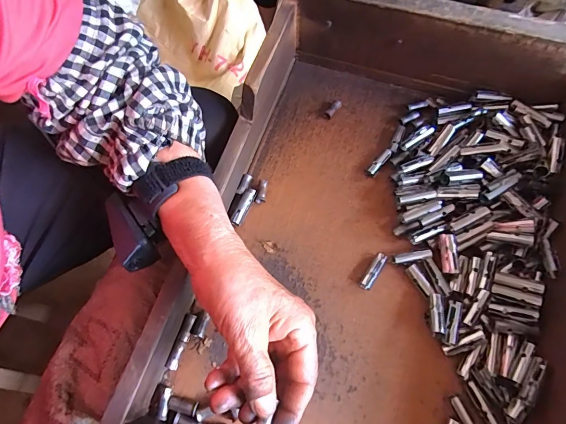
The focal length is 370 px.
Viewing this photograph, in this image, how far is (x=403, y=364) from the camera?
0.345 metres

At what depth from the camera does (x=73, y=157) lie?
323 mm

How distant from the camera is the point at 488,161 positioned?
1.228ft

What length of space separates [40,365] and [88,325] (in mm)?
517

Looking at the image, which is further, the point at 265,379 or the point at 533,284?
the point at 533,284

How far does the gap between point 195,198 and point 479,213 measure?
263 mm

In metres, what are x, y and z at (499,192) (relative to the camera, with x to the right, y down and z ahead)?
(0.204, -0.019, 0.366)

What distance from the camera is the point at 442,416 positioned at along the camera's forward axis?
0.329 meters

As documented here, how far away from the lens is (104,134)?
0.309 m

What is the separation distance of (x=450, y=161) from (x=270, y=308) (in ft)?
0.832

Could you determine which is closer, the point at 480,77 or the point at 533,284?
the point at 533,284

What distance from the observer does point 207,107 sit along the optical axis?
1.327 feet

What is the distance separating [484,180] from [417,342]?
170 mm

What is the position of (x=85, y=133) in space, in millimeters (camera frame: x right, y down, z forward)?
(-167, -67, 303)

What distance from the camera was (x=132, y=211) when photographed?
314 mm

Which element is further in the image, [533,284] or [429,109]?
[429,109]

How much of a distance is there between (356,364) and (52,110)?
0.347 meters

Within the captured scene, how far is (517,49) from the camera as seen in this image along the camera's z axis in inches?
14.43

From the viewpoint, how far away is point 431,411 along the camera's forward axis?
0.331 m

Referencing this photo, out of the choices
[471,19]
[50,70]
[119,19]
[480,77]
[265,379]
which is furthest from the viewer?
[480,77]

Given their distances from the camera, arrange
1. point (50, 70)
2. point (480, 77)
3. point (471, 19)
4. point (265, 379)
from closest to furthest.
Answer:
1. point (265, 379)
2. point (50, 70)
3. point (471, 19)
4. point (480, 77)

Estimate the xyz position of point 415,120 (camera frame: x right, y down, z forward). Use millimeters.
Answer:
(151, -105, 431)

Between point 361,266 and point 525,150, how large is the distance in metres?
0.199
